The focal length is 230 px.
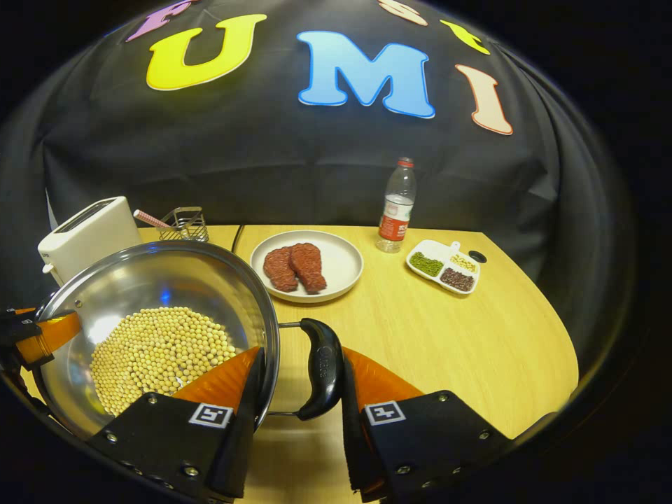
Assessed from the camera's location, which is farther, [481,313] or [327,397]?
[481,313]

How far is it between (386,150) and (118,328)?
0.629 metres

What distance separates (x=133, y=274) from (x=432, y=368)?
41.2cm

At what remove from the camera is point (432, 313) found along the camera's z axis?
348 millimetres

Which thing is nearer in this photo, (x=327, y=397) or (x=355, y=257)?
(x=327, y=397)

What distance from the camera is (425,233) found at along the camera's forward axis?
597 mm

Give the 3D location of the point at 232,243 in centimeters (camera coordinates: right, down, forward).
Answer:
(-23.3, -2.4, 46.7)

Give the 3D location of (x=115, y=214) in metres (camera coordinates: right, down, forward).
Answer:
(-0.407, -0.087, 0.262)

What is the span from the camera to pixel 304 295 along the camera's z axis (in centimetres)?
36.1

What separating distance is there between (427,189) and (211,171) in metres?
0.562

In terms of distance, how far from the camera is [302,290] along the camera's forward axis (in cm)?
36.8

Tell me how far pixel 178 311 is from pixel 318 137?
1.576 feet

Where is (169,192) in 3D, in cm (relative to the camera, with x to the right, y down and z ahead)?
(-43.7, -19.2, 46.4)

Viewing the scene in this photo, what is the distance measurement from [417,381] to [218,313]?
262 millimetres

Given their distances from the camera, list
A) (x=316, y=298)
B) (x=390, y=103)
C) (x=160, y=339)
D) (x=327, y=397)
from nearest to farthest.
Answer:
(x=327, y=397) < (x=160, y=339) < (x=316, y=298) < (x=390, y=103)

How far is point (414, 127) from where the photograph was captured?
45.6 cm

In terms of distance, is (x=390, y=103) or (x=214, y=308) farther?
(x=390, y=103)

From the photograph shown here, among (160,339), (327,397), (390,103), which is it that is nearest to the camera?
(327,397)

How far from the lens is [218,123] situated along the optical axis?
393 millimetres

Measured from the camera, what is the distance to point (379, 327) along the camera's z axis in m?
0.319

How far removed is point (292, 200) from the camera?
0.543 meters

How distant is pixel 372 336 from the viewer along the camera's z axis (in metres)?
0.303

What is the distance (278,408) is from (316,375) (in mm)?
156
